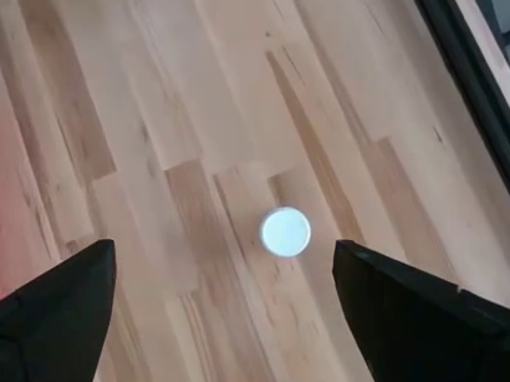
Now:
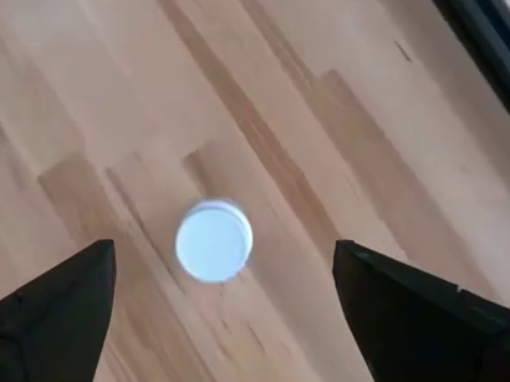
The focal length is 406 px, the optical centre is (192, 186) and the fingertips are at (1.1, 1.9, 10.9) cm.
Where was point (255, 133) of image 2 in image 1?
[322, 171]
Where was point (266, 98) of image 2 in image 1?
[335, 149]
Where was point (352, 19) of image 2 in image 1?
[406, 107]
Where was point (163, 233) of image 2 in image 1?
[244, 227]
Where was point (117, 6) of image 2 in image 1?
[243, 67]
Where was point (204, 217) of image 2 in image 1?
[278, 219]
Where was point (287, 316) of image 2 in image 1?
[320, 303]
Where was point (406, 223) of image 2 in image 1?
[419, 254]
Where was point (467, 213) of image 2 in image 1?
[465, 256]
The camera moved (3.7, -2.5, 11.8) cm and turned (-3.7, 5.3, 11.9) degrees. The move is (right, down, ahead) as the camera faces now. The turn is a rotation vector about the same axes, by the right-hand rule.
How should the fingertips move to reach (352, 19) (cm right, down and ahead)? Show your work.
Match in image 1: (406, 107)
Lens distortion: small
Without the rotation = (406, 107) rotated by (3.7, -5.3, -11.9) degrees = (341, 45)
Disparity in y = 45 - 19 = 26 px
Pixels from centre = 45 - 186 = -141 px
Depth = (focal length · move down - pixels from centre · move ahead) / disparity = (406 · (-2.5) - (-141) · 11.8) / 26 = (-1015 - (-1663.8)) / 26 = 648.8 / 26 = 25.0 cm
Right of the camera = (x - centre x) · depth / focal length = (352 - 192) · 25.0 / 406 = 9.9 cm
Down from the camera = (y - centre y) · depth / focal length = (19 - 186) · 25.0 / 406 = -10.3 cm
Offset = (right, down, depth) - fingertips = (9.9, -10.3, 25.0) - (1.1, 1.9, 10.9) = (8.8, -12.2, 14.1) cm
Would closing now pinch that exact spot? no
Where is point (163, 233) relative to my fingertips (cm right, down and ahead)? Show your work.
Match in image 1: (244, 227)
Lens distortion: small
Without the rotation = (244, 227) rotated by (3.7, -5.3, -11.9) degrees = (211, 193)
Disparity in x = 211 - 163 = 48 px
Pixels from centre = 211 - 192 = 19 px
Depth = (focal length · move right - pixels from centre · move ahead) / disparity = (406 · 3.7 - 19 · 11.8) / 48 = (1502.2 - 224.2) / 48 = 1278 / 48 = 26.6 cm
Right of the camera = (x - centre x) · depth / focal length = (163 - 192) · 26.6 / 406 = -1.9 cm
Down from the camera = (y - centre y) · depth / focal length = (233 - 186) · 26.6 / 406 = 3.1 cm
Offset = (right, down, depth) - fingertips = (-1.9, 3.1, 26.6) - (1.1, 1.9, 10.9) = (-3.0, 1.2, 15.7) cm
Would closing now pinch that exact spot? no
